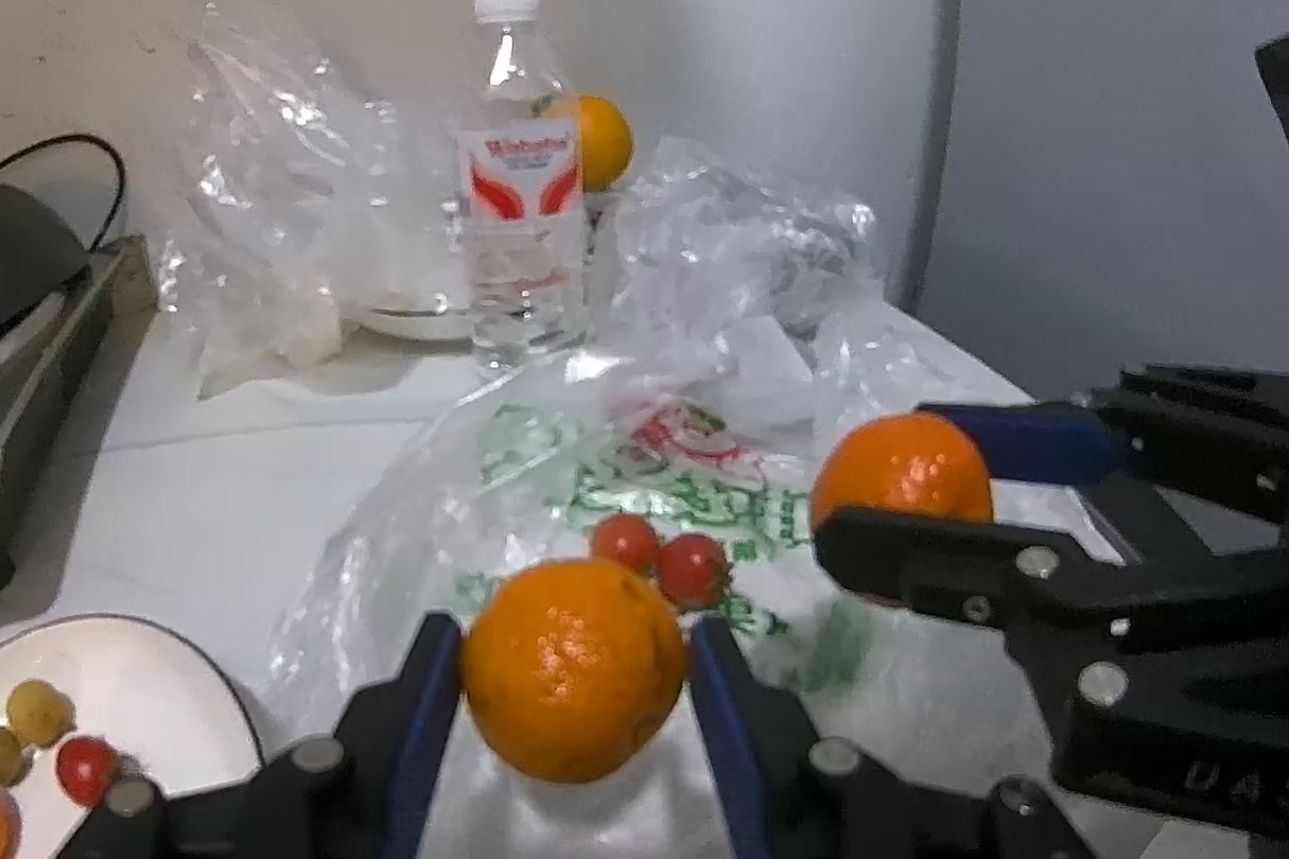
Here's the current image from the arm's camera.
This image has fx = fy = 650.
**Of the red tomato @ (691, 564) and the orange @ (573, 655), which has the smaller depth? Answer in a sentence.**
Out of the red tomato @ (691, 564) and the orange @ (573, 655), closest to the camera is the orange.

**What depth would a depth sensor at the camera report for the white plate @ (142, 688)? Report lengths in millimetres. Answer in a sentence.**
In camera coordinates, the white plate @ (142, 688) has a depth of 191 mm.

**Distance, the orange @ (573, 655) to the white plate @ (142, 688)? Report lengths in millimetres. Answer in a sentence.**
A string stretched from the orange @ (573, 655) to the white plate @ (142, 688) would measure 186 mm.

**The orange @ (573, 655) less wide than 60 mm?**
yes

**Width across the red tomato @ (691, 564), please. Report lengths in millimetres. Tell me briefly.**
The red tomato @ (691, 564) measures 27 mm across.

